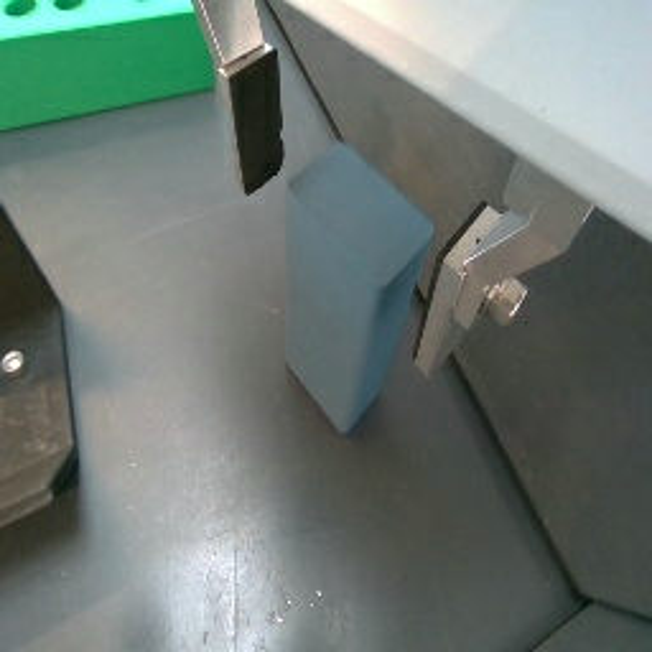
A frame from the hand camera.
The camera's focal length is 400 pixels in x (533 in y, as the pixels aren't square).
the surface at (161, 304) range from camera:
24.3 centimeters.
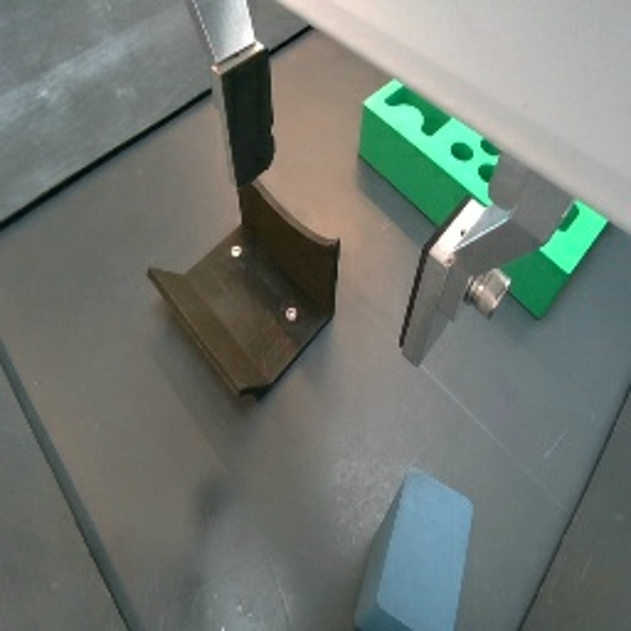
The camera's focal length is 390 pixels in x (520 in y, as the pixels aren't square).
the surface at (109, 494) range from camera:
27.8 centimeters.
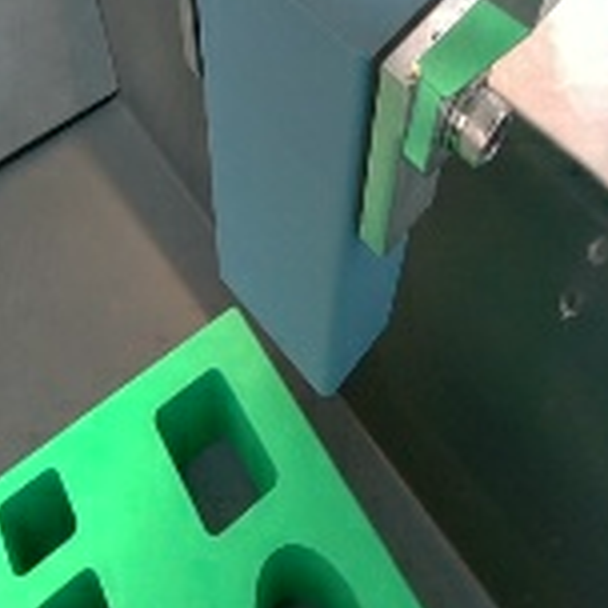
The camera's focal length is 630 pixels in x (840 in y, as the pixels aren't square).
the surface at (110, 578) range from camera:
24.5 centimeters.
